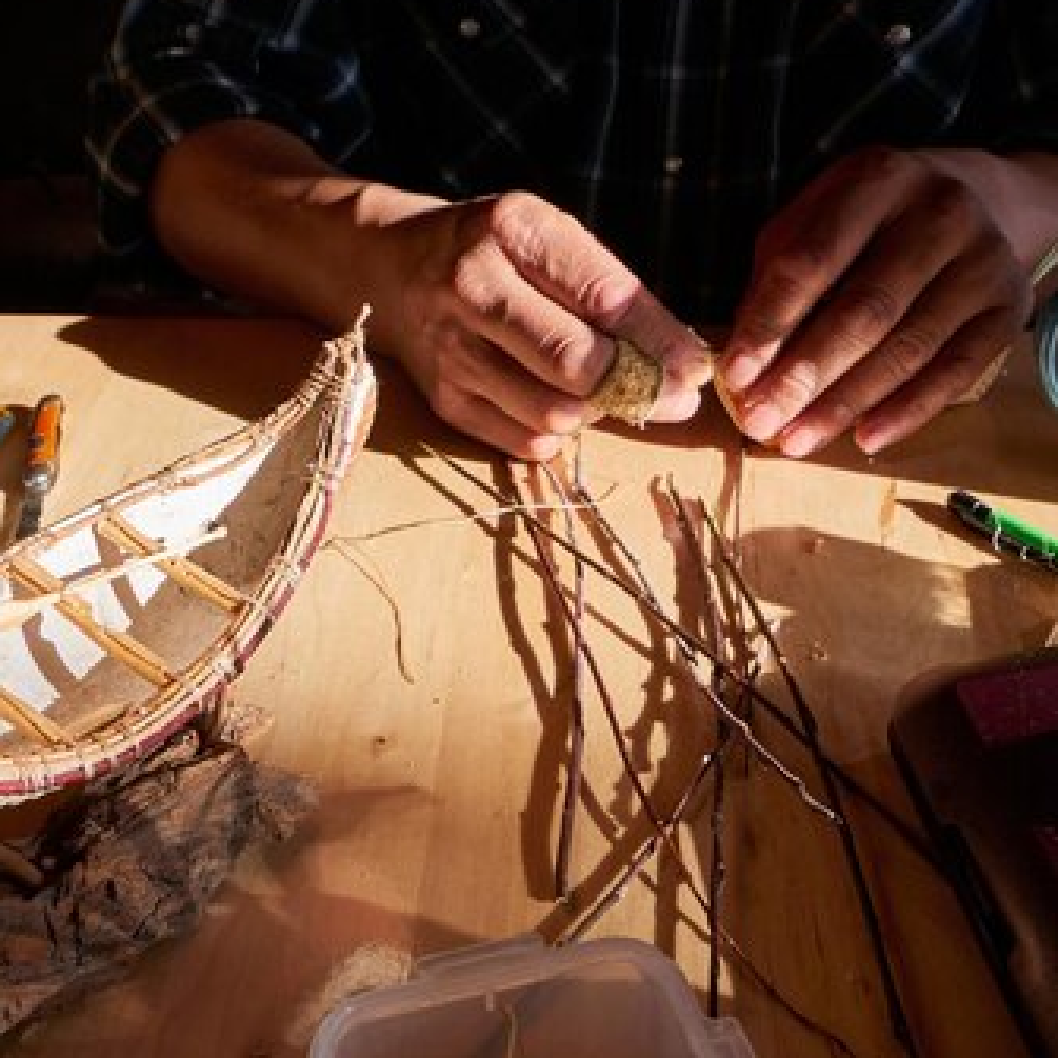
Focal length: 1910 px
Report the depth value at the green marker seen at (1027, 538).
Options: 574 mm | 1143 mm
574 mm

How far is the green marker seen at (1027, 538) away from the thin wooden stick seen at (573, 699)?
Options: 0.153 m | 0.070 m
0.153 m

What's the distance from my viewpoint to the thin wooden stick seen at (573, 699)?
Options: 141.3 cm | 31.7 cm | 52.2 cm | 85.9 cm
52.2 cm

